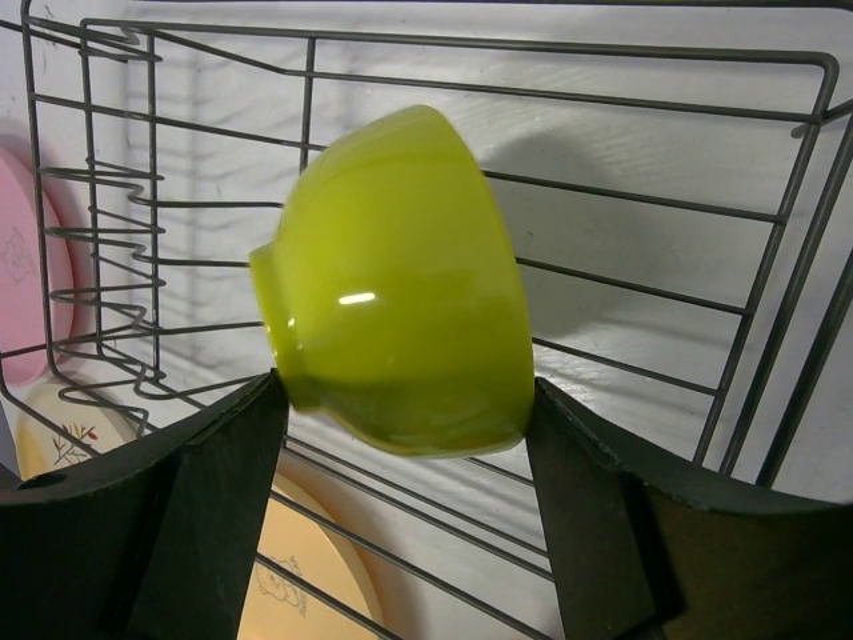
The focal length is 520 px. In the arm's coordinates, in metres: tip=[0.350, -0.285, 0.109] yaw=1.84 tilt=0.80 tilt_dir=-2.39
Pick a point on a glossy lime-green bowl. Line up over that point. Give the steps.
Glossy lime-green bowl: at (387, 279)
Where the gripper would land: (403, 385)
Offset right in the image: about 0.009 m (as if seen from straight overhead; perspective puts the point's pixel left of the landing spot)
Offset up in the image: about 0.034 m
Image right, in the arm's axes = (cos(yaw), sin(yaw)) = (cos(1.84), sin(1.84)) = (-0.266, 0.964)
Image up, in the arm's axes = (-sin(yaw), cos(yaw)) = (-0.964, -0.266)
Move = offset right * image right + offset up * image up = 0.009 * (-0.266, 0.964) + 0.034 * (-0.964, -0.266) = (-0.035, 0.000) m
Target = tip + move = (0.350, -0.285) + (-0.035, 0.000) = (0.315, -0.285) m
Distance to move = sqrt((-0.035)^2 + 0.000^2) = 0.035 m
Lined up already (within 0.02 m)? 0.035 >= 0.02, so no
